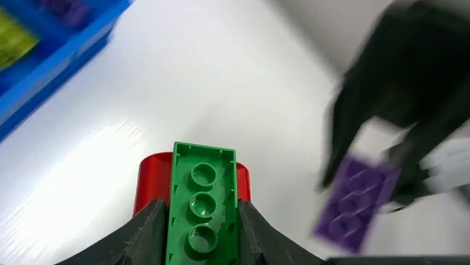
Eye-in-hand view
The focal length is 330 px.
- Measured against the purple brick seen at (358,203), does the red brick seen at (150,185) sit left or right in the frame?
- left
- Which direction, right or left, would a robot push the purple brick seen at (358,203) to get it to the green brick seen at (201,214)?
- left
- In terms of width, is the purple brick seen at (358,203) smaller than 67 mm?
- yep
